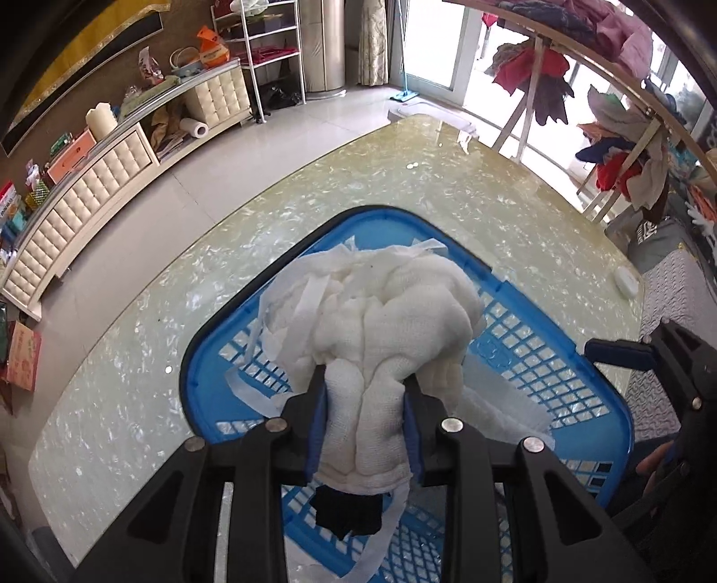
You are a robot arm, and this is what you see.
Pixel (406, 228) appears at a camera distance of 154 mm.
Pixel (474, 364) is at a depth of 175 mm.
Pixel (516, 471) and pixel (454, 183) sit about 369 mm from each other.
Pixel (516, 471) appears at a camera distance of 57 mm.
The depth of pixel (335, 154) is 365 mm.
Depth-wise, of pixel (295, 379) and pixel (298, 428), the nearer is pixel (298, 428).
